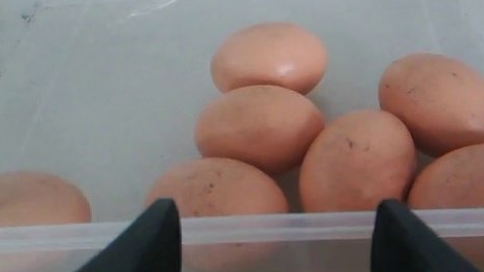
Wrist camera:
To get the box at (93, 11) to the brown egg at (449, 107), which way does it have to go in the frame: down or up?
a. up
b. down

b.

Going by the photo, to move the brown egg to where the box at (93, 11) is, would you go right or left?
a. right
b. left

b.

Is the brown egg supposed to come closer to the camera or go farther from the camera to get to the box at (93, 11)?
a. closer
b. farther

b.

